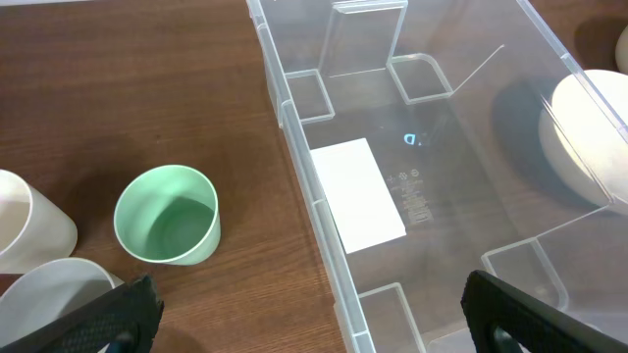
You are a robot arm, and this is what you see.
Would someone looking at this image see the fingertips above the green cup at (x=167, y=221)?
no
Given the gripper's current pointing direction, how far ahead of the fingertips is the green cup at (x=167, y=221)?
19.1 centimeters
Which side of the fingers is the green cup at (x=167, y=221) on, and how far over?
left by 14.5 centimeters
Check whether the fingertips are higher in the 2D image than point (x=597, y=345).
yes
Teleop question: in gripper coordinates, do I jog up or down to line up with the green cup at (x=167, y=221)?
down
